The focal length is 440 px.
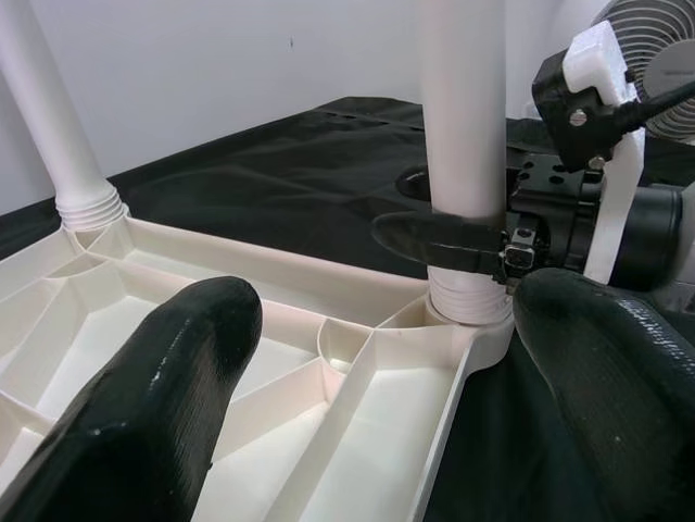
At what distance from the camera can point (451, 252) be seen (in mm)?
207

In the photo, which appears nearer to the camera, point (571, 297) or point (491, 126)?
point (571, 297)

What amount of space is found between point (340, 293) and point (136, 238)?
0.188 meters

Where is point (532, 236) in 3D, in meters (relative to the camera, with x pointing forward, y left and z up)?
(0.185, -0.077, 0.010)

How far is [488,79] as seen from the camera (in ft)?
0.586

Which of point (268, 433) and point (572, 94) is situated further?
point (268, 433)

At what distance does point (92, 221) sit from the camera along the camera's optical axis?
34.4 cm

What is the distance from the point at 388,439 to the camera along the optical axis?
0.690 ft

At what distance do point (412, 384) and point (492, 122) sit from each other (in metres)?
0.136

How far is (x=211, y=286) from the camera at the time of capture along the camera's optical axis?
3.42 inches

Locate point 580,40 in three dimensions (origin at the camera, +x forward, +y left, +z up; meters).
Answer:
(0.159, -0.084, 0.080)

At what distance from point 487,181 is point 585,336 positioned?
0.436 ft

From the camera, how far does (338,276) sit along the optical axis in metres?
0.277

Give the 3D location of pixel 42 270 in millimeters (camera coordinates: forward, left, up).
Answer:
(326, 230, -7)

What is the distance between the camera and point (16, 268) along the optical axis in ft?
1.025

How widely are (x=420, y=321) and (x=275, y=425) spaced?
3.83 inches

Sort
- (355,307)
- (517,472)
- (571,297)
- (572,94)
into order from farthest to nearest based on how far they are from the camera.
(355,307) → (517,472) → (572,94) → (571,297)

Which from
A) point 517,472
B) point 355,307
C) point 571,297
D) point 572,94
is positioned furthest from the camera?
point 355,307

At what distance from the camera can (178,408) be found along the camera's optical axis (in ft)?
0.203

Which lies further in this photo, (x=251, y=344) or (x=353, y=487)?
(x=353, y=487)

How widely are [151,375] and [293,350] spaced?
19.9 centimetres

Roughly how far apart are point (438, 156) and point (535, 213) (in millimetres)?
50

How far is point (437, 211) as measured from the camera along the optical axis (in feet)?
0.712
